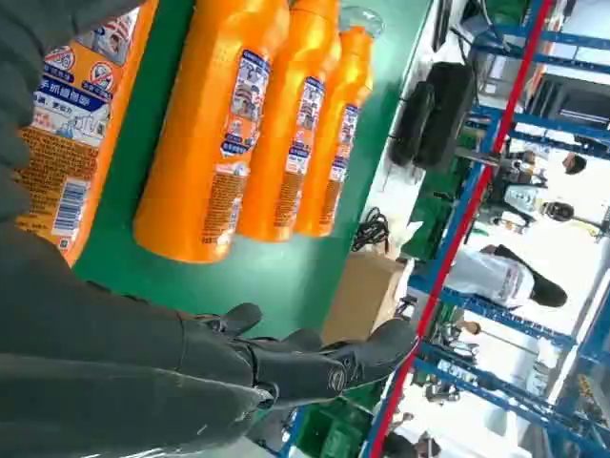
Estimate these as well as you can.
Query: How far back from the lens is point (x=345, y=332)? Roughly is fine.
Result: Around 92 centimeters
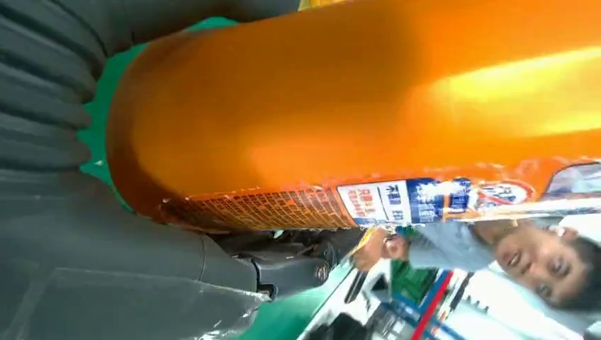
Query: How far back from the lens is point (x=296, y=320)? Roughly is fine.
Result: Around 70 centimeters
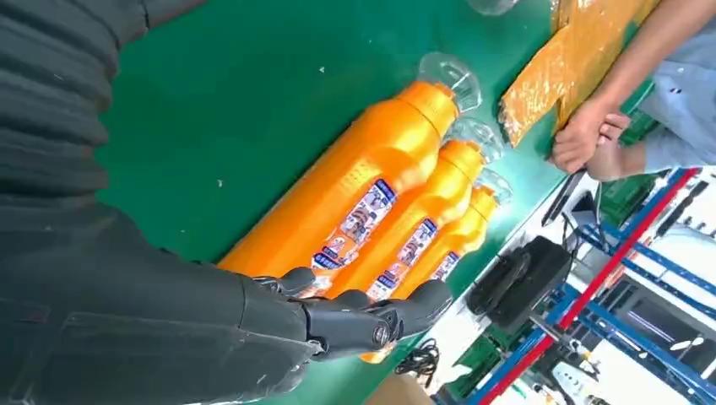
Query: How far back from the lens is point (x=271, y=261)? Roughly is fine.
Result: Around 26 centimeters
